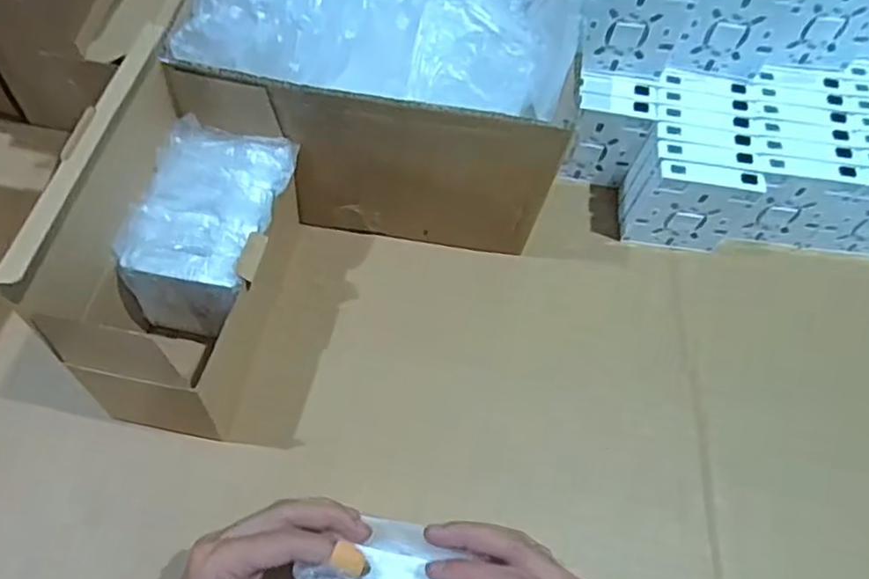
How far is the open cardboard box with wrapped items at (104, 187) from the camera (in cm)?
44.2
